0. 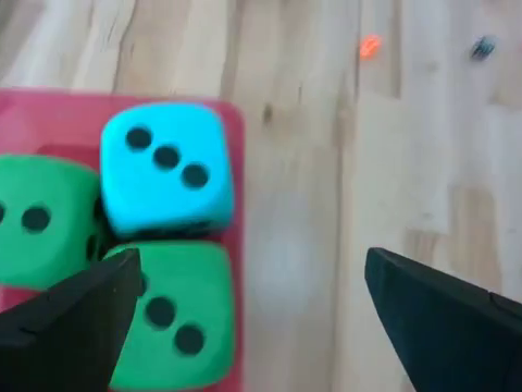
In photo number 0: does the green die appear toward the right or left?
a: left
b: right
a
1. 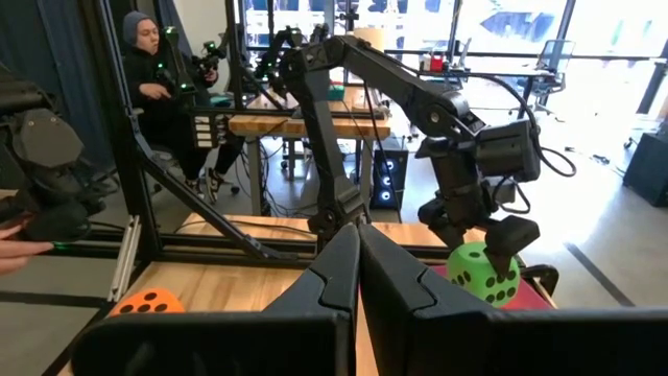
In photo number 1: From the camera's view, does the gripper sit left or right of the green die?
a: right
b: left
b
